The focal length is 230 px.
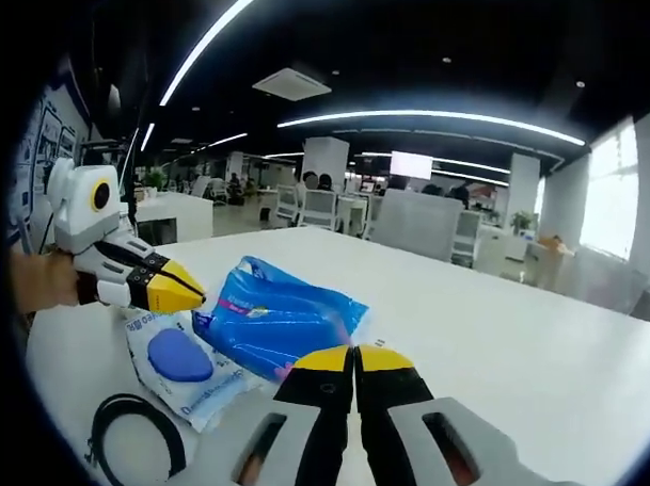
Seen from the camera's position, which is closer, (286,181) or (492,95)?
(492,95)

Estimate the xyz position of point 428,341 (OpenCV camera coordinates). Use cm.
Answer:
(16.5, 16.1, 31.5)

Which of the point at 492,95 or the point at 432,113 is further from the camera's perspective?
the point at 432,113

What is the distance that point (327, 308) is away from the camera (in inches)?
5.94

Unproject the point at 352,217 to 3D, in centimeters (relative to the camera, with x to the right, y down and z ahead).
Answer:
(43.2, -39.3, 350.8)

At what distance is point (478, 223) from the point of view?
6.437 ft

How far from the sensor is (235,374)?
0.674 feet

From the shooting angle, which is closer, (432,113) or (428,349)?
(428,349)

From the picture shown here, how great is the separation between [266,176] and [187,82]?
282.7cm

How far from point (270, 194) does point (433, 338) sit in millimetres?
4650

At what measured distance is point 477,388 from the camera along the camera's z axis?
201 millimetres

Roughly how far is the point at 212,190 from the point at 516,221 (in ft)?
19.754

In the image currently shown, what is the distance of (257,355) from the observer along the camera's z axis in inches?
5.17

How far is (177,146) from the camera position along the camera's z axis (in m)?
4.607

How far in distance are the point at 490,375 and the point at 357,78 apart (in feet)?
11.611

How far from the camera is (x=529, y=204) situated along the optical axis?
11.874 ft

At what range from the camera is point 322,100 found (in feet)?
11.548

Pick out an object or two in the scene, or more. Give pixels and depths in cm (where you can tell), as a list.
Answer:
- blue disc [181,361]: 20.1 cm
- black cable coil [137,444]
- crinkled blue plastic pouch [278,319]: 14.6 cm
